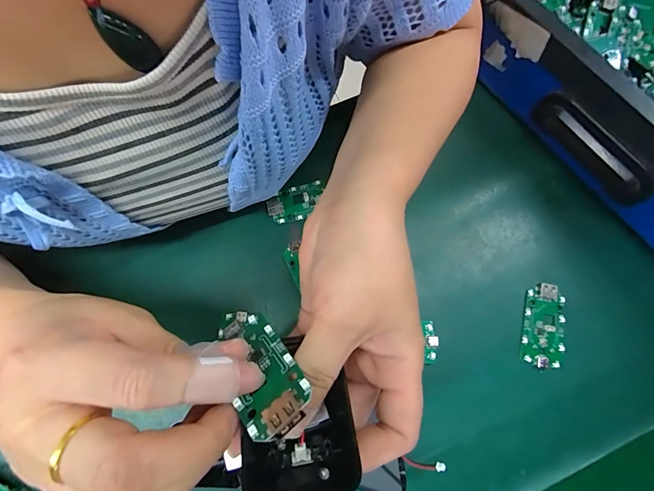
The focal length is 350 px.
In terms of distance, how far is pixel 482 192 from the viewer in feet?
0.972

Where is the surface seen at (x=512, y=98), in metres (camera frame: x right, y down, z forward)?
(0.162, -0.128, 0.301)

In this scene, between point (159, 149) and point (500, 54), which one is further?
point (500, 54)

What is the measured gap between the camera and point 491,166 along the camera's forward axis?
30.0 cm

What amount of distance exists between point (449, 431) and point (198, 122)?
0.273m

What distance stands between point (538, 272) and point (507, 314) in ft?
0.146

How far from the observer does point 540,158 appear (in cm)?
30.1

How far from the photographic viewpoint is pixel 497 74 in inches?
11.85

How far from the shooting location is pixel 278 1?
0.157m

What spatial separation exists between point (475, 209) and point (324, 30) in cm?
18.7

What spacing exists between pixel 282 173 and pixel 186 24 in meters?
0.116

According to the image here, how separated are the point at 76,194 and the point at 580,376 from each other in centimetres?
36.7

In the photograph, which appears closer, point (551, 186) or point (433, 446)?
point (433, 446)

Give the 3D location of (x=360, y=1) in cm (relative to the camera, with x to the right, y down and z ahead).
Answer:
(1.8, -12.9, 18.3)

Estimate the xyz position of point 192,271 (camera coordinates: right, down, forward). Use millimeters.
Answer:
(-112, 22, 288)

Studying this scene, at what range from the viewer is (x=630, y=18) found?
0.963 ft

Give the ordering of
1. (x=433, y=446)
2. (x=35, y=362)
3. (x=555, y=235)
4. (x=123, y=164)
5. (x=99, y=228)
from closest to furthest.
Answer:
(x=35, y=362), (x=123, y=164), (x=99, y=228), (x=433, y=446), (x=555, y=235)

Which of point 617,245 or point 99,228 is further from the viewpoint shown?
point 617,245

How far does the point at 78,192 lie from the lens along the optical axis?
0.631 feet

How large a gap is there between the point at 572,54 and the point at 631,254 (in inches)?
6.60

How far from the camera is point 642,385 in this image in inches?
10.37

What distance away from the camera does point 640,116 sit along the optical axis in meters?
0.228

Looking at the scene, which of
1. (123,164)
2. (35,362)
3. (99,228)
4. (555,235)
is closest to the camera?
(35,362)
